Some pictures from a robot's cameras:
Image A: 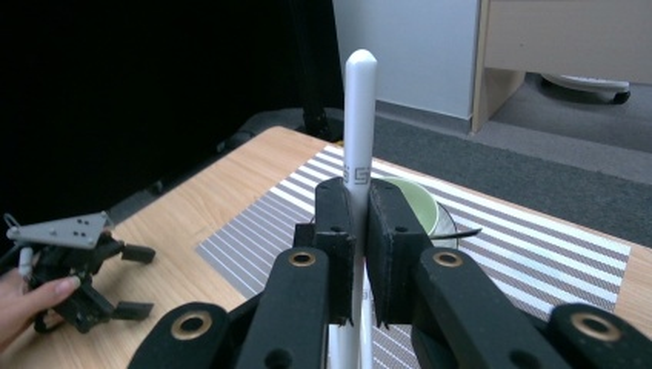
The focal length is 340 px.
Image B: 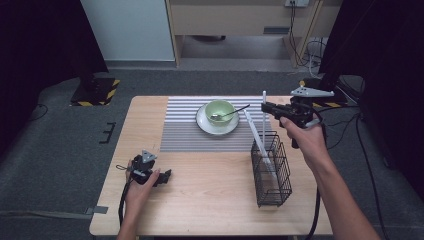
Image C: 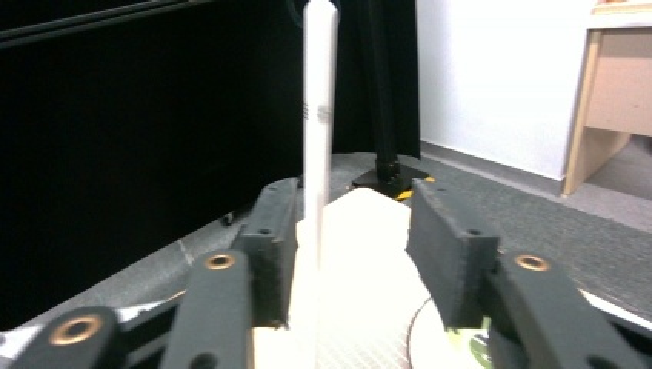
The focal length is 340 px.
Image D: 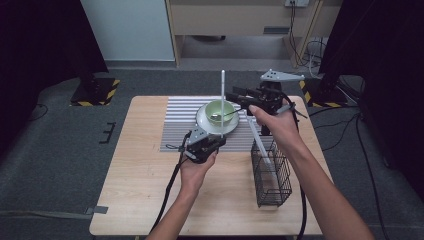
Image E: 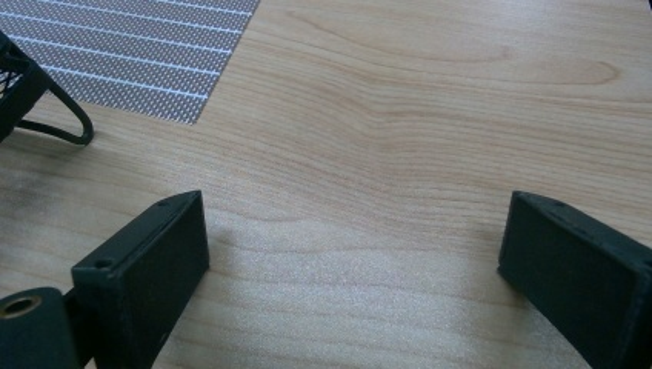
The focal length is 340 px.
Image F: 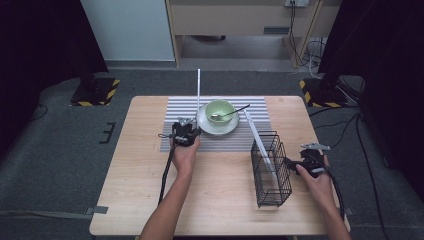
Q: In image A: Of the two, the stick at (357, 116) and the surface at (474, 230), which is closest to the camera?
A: the stick at (357, 116)
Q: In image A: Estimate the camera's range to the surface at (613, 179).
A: It's 118.3 cm away.
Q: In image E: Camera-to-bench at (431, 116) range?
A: That's 12.5 cm.
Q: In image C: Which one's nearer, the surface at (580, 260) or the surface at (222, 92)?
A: Closer: the surface at (580, 260)
